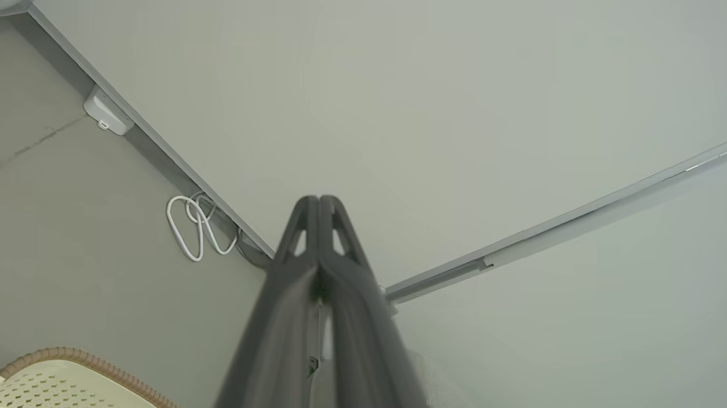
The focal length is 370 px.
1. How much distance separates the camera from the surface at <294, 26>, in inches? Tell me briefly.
24.1 inches.
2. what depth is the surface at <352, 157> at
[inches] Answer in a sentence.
That's 30.1 inches.
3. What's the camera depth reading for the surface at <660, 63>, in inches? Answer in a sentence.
It's 26.4 inches away.
